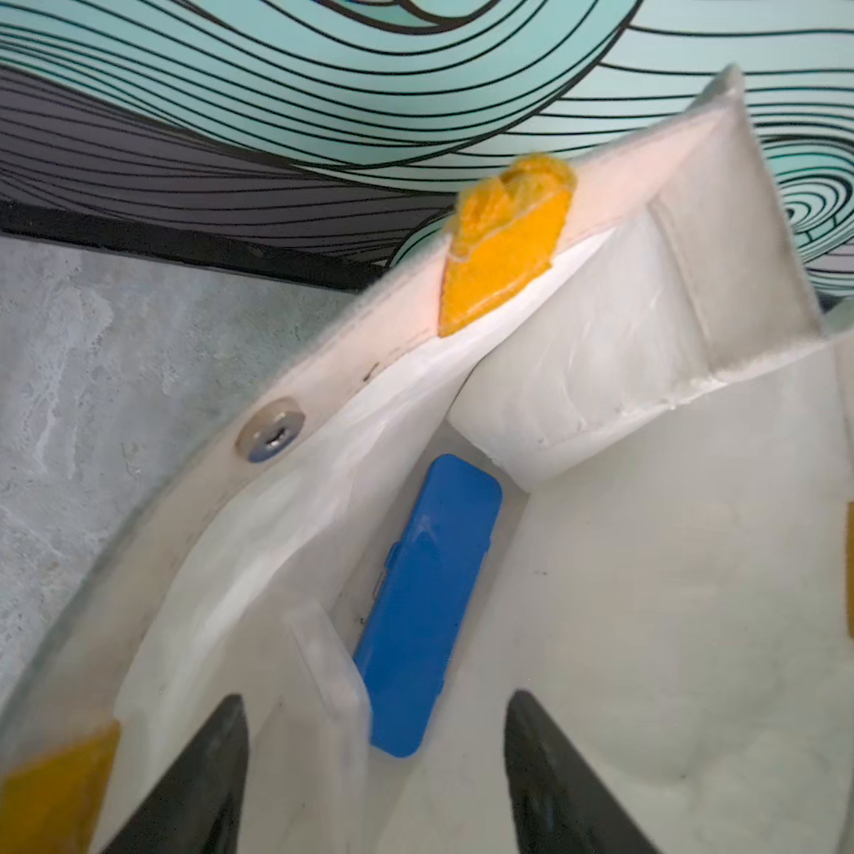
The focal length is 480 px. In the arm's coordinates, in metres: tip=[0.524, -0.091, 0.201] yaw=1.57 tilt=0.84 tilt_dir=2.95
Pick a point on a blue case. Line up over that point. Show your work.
Blue case: pixel (435, 559)
Spot straight below the gripper: (307, 654)
Gap right in the image ~ 0.073 m
Gap up in the image ~ 0.048 m
Image right, in the arm's axes = (cos(yaw), sin(yaw)) = (cos(1.57), sin(1.57)) = (0.001, 1.000)
Image up, in the arm's axes = (-sin(yaw), cos(yaw)) = (-1.000, 0.001)
Move = gap right * image right + gap up * image up = 0.073 * (0.001, 1.000) + 0.048 * (-1.000, 0.001) = (-0.048, 0.073) m
Target = tip + move = (0.524, -0.091) + (-0.048, 0.073) = (0.476, -0.018) m
Distance to move = sqrt((-0.048)**2 + 0.073**2) = 0.087 m
Lined up before moving (within 0.02 m)? 0.087 >= 0.02, so no
